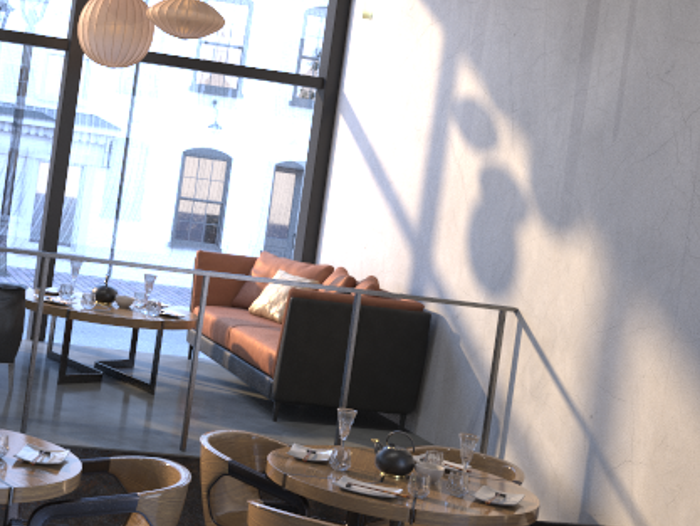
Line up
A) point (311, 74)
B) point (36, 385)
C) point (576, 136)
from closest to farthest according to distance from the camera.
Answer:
point (576, 136) < point (36, 385) < point (311, 74)

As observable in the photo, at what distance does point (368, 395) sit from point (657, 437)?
7.77 feet

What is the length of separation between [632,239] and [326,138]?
4124 mm

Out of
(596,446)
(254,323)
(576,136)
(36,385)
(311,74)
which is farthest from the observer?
(311,74)

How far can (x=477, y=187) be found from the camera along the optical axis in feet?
26.6

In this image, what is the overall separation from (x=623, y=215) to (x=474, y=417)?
164cm

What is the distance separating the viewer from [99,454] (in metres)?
6.84

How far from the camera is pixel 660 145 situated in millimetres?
6464

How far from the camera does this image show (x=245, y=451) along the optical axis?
661cm

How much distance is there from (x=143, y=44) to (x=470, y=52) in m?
1.98

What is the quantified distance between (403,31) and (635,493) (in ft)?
12.8

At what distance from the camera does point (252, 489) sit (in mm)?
6627

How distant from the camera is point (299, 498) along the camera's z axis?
600 cm

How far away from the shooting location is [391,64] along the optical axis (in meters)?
9.50

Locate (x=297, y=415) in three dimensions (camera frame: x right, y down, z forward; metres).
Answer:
(-0.30, 0.86, 8.53)

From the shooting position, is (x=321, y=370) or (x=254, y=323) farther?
(x=254, y=323)

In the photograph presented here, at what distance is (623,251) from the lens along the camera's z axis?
6.65m

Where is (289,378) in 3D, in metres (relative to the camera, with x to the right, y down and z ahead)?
(-0.33, 0.63, 8.18)

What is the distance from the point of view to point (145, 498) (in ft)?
17.3

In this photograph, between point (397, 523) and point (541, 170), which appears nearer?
point (397, 523)

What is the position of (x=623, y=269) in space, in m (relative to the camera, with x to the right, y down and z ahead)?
(1.17, 0.02, 6.64)

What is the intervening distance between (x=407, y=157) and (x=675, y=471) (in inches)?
135

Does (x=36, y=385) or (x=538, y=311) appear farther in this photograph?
(x=36, y=385)
